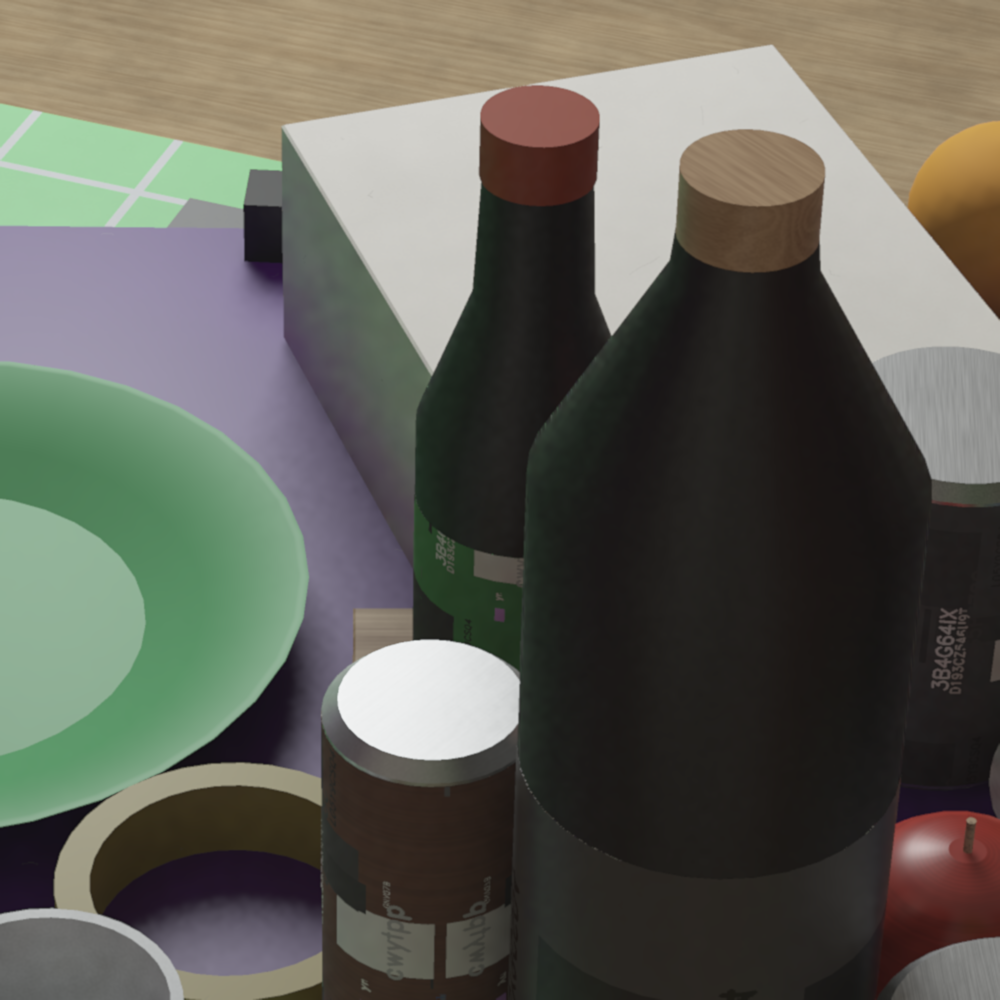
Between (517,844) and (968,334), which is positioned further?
(968,334)

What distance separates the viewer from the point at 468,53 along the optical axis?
8.631 ft

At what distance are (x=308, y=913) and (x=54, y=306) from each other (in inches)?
12.32

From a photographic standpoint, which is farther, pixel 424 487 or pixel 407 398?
pixel 407 398

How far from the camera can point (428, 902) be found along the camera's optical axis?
924 mm

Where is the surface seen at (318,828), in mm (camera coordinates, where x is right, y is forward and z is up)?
(-50, 1060, -91)

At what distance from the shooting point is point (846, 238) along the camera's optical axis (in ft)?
3.88

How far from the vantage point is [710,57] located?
1.27 metres

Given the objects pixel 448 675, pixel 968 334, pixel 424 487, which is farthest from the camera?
pixel 968 334

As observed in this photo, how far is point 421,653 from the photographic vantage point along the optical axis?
93.4 centimetres

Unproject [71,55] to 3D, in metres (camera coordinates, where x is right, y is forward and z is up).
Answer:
(-0.293, 2.616, 0.304)

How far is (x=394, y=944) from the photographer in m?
0.93

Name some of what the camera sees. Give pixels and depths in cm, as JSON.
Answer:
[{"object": "bottle", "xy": [718, 623], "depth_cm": 79.8}]

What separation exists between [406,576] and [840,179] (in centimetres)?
18.8

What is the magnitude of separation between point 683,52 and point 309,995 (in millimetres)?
1707

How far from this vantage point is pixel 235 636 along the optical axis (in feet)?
3.70

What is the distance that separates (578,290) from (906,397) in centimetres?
13.8

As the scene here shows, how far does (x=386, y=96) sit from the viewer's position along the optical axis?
2.58 meters
